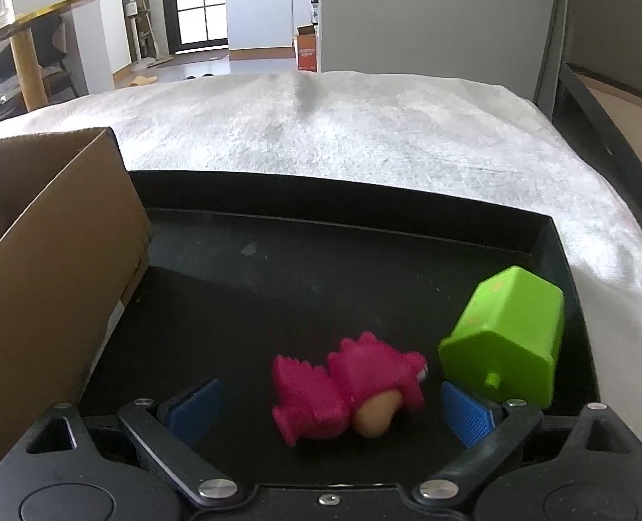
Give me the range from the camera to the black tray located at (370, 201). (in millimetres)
221
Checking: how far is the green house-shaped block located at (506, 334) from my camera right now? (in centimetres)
12.5
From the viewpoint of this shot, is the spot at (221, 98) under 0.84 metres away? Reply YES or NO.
YES
